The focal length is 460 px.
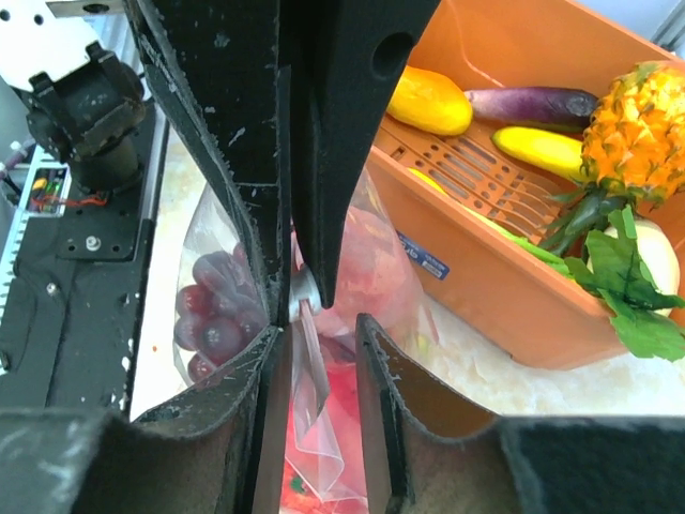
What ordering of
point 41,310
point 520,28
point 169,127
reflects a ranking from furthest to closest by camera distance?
point 169,127, point 520,28, point 41,310

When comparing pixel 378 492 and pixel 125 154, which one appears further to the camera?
pixel 125 154

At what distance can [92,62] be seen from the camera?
0.347m

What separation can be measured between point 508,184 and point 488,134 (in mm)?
69

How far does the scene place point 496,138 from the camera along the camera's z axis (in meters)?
0.522

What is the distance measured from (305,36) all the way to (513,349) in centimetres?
38.3

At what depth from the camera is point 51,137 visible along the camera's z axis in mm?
354

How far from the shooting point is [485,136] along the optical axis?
538mm

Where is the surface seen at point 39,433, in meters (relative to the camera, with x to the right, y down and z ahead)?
(-0.021, 0.012, 0.032)

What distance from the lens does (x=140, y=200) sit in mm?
464

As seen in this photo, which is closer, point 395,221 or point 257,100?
point 257,100

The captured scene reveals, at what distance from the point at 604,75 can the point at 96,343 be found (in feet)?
1.749

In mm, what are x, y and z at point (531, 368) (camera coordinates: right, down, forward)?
(179, 106, 440)

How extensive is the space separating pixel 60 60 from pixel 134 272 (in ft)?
0.618

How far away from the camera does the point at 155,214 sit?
47.0 cm

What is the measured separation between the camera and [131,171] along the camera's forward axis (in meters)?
0.455

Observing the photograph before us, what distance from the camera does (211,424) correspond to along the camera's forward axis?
6.6 cm
